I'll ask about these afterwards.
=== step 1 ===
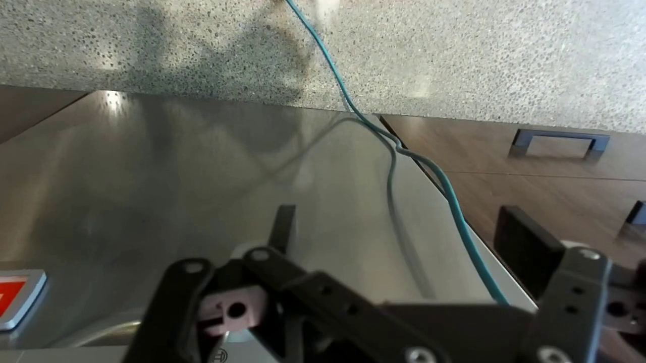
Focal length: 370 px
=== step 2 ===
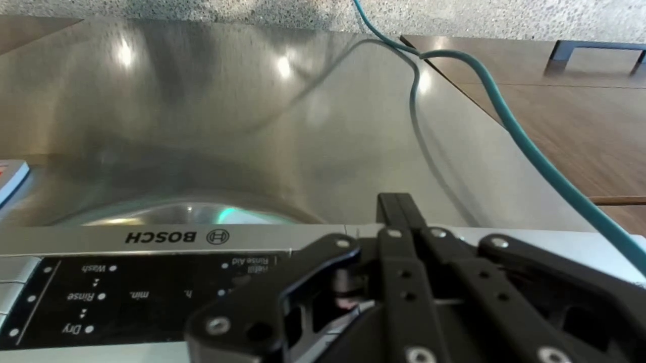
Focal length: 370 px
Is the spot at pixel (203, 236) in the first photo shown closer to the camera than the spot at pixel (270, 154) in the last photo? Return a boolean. false
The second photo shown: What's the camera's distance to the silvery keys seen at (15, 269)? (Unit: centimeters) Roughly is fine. 17
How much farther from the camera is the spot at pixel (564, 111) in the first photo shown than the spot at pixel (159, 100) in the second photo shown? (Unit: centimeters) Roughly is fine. 60
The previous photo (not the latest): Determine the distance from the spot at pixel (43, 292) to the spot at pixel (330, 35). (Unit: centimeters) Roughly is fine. 72
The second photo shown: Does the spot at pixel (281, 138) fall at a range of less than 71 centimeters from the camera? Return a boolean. true
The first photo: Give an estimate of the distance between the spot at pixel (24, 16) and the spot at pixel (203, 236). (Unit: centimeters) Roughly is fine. 72
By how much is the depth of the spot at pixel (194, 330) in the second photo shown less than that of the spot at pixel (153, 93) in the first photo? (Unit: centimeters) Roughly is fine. 70
